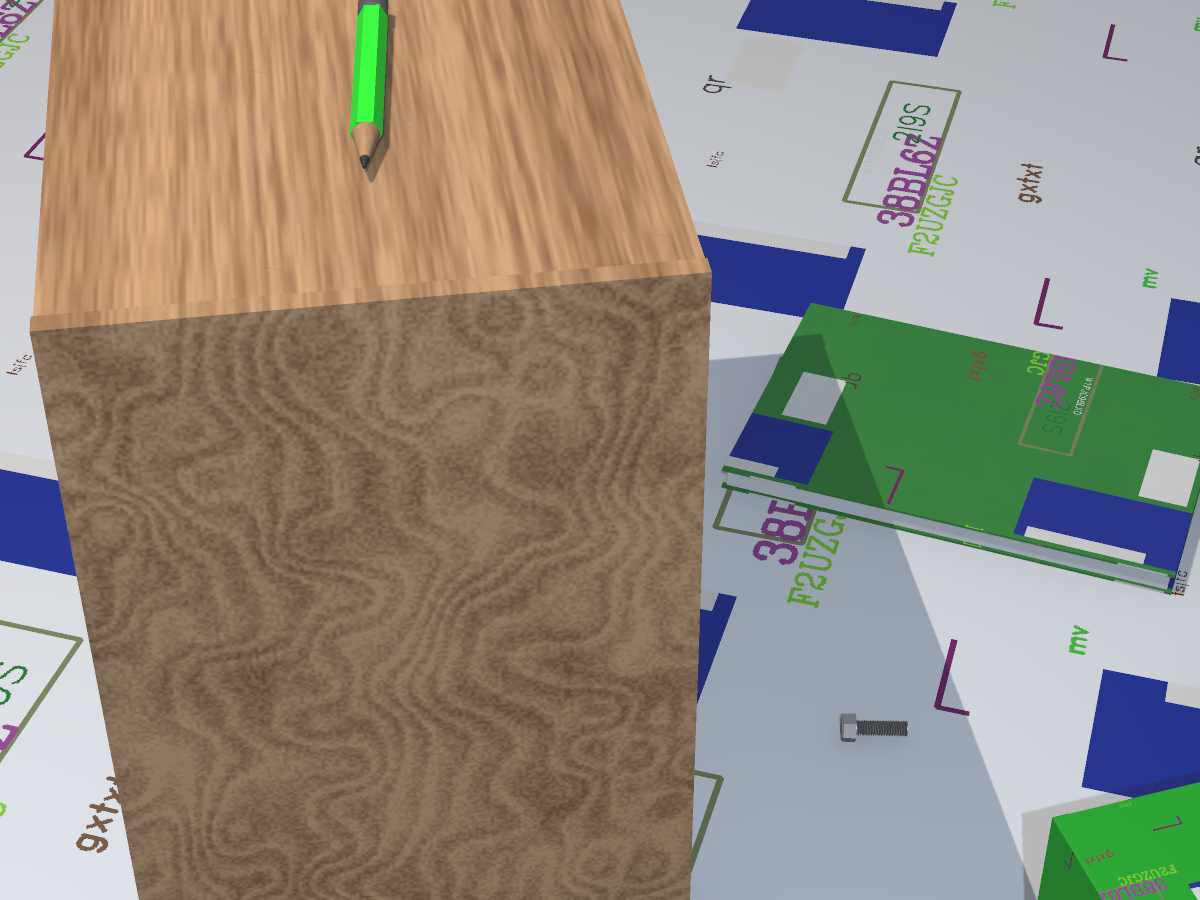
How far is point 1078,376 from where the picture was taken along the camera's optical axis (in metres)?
1.011

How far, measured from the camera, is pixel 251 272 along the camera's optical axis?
0.616 meters

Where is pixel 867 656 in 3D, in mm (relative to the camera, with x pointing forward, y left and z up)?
(889, -103, -79)

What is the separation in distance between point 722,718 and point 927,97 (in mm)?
470

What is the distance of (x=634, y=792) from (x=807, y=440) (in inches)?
10.83

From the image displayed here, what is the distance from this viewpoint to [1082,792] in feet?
2.738

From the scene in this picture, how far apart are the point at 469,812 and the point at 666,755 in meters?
0.065

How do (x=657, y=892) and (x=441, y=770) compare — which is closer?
(x=441, y=770)

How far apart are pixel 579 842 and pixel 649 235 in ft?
0.724

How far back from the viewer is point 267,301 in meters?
0.605

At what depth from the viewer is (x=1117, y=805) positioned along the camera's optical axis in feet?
2.404

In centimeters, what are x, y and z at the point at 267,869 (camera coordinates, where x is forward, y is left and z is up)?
(73.4, 10.5, -13.3)

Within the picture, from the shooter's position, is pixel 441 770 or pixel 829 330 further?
pixel 829 330

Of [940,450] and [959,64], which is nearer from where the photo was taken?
[940,450]

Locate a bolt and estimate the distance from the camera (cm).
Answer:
[869,727], 85.2 cm

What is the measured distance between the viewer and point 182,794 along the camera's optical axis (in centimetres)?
70.7

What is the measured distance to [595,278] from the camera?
0.613m

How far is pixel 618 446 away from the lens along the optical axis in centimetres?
64.7
